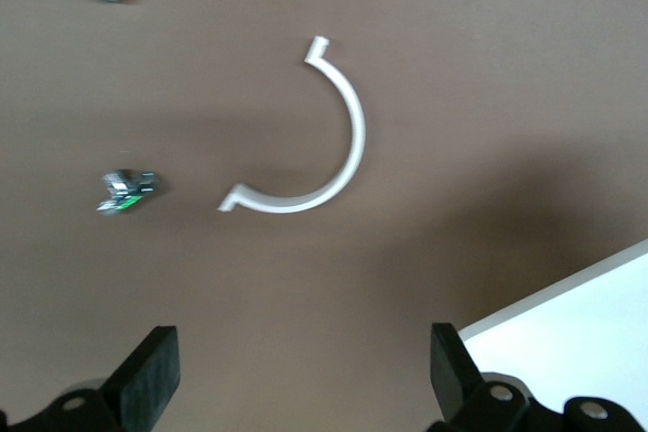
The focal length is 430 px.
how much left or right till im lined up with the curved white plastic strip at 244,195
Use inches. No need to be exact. I'd say 3 in to the left.
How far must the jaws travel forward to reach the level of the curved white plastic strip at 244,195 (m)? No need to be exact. 0.27 m from the fingertips.
